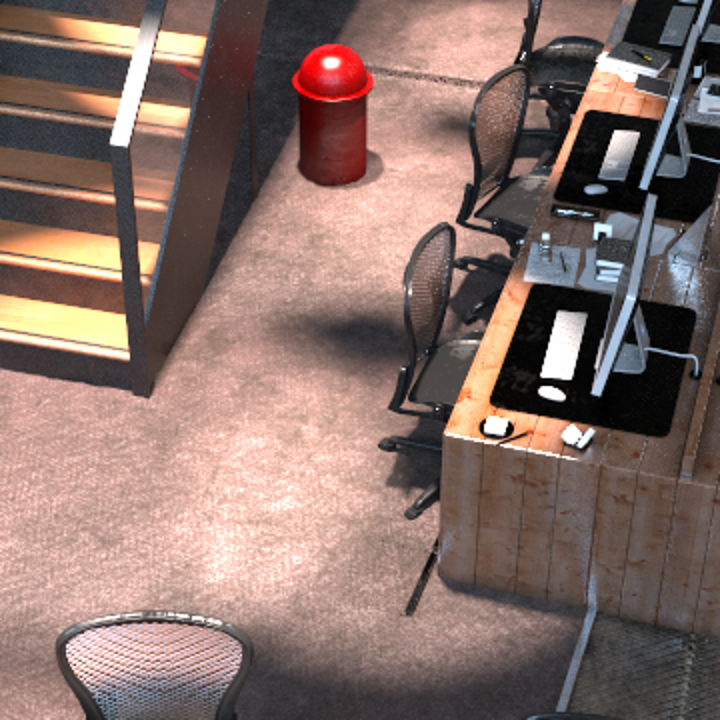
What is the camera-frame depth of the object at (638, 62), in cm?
882.6
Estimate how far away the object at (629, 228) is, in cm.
763.2
